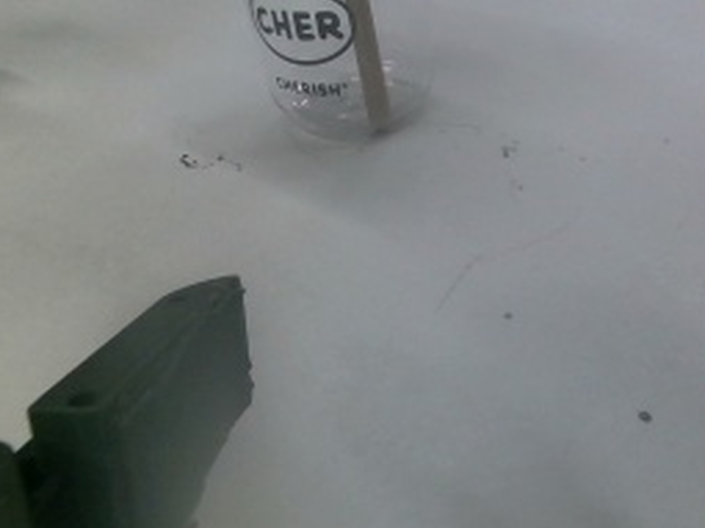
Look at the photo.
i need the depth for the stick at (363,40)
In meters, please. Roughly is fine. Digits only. 0.22
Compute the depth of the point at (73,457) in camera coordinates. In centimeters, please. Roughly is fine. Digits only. 7
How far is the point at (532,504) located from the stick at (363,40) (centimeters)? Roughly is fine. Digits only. 17
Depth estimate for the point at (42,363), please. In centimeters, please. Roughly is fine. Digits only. 19
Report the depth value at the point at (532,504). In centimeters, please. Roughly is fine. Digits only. 13
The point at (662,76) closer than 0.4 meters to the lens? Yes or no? yes
